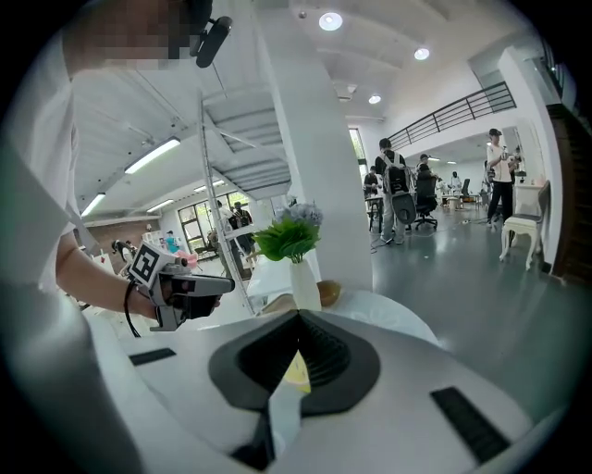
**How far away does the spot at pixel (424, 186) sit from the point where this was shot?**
Its depth is about 217.2 centimeters.

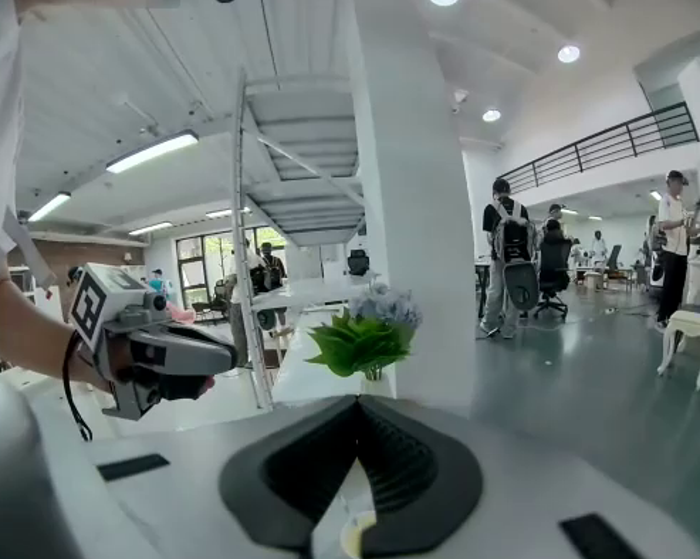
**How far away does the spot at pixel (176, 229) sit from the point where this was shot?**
Its depth is about 435.7 centimeters.

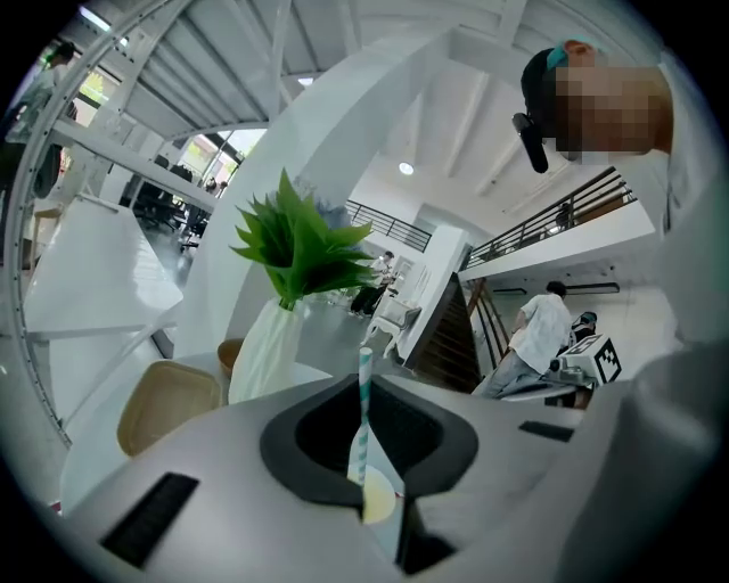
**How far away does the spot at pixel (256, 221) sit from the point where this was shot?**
Its depth is about 12.5 centimeters.

